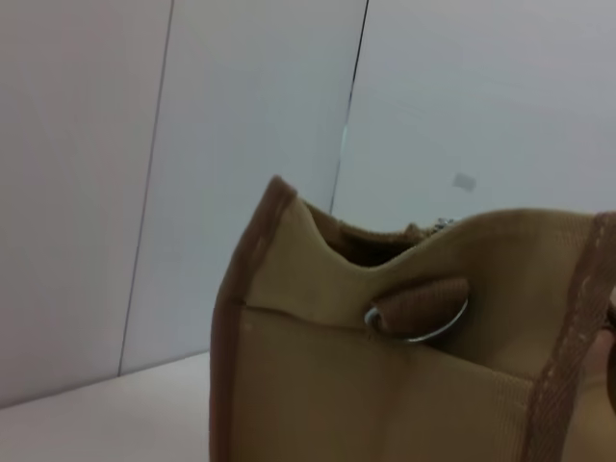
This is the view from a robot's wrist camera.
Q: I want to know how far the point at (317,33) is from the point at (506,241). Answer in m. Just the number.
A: 0.695
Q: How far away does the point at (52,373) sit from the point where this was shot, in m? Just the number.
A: 0.532
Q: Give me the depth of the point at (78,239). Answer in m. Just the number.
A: 0.529
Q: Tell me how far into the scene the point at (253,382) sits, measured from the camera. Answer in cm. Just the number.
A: 23.4
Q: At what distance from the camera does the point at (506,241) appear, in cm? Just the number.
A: 19.4
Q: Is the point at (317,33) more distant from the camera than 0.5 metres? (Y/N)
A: Y
